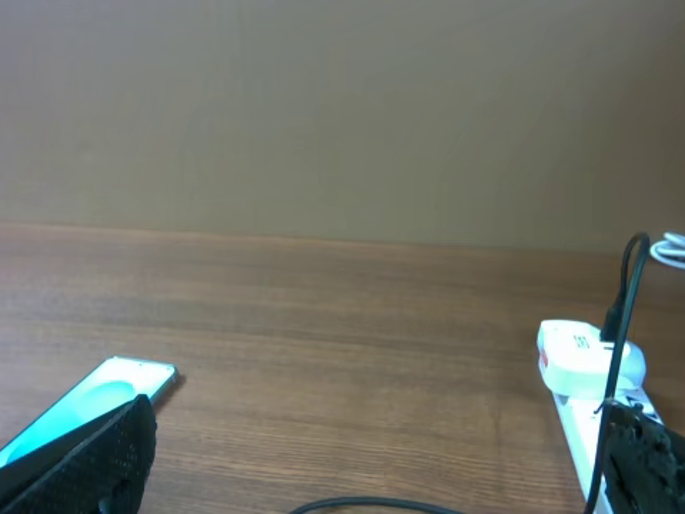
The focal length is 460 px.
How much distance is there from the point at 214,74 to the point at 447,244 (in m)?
0.371

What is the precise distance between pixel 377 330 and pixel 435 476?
170 mm

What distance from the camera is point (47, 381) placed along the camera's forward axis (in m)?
0.396

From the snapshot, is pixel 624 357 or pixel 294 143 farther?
pixel 294 143

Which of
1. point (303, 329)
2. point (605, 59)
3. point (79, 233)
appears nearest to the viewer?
point (303, 329)

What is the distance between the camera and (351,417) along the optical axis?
1.146 ft

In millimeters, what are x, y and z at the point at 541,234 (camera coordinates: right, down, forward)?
(270, -30, 606)

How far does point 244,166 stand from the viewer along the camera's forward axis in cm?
63.2

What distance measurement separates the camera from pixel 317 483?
11.77 inches

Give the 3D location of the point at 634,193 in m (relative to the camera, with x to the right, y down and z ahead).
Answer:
(0.374, -0.082, 0.562)

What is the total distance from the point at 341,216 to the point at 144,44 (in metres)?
0.321

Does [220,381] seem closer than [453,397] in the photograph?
No

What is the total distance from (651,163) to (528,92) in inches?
7.14

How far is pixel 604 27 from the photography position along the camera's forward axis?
1.605 ft

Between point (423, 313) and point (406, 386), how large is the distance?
0.115 metres

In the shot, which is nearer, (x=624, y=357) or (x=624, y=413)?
(x=624, y=413)

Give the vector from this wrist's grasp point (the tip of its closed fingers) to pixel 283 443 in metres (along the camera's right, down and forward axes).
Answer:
(-0.048, 0.097, 0.236)

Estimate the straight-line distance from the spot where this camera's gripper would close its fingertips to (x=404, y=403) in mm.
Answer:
282

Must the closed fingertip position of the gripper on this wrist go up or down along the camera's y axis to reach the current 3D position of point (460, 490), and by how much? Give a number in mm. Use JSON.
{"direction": "down", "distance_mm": 114}

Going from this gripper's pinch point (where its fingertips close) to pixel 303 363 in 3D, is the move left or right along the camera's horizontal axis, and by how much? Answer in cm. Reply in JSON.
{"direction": "left", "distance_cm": 4.1}

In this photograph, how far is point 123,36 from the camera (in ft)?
1.914

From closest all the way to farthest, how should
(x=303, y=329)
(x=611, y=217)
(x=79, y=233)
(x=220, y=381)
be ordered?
(x=220, y=381) < (x=303, y=329) < (x=611, y=217) < (x=79, y=233)

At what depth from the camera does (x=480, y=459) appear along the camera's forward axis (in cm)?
31.0

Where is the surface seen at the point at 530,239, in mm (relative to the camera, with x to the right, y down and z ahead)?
(256, -24, 611)

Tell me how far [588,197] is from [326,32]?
387 mm

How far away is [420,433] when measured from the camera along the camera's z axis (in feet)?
1.094

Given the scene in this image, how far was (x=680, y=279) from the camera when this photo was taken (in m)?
0.533
